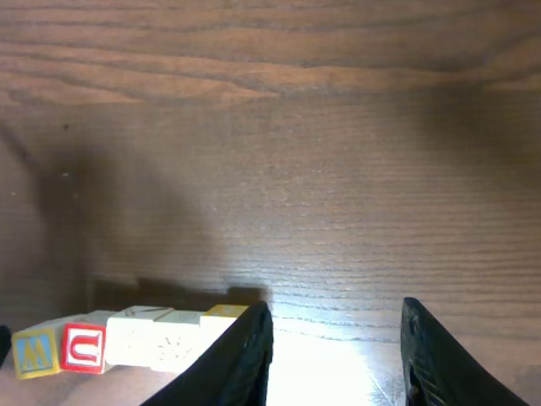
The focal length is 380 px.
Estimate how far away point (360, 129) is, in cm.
26.2
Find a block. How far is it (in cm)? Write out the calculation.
Pixel: (85, 333)
Endpoints: (62, 339), (105, 342)
Size in pixels = sqrt((105 - 62)^2 + (342 - 339)^2) = 43 px
Physical size ≈ 2.8 cm
Distance from the camera = focal length * physical size / size in pixels = 380 * 2.8 / 43 = 24.7 cm
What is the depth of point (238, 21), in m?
0.27
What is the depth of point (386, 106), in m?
0.26
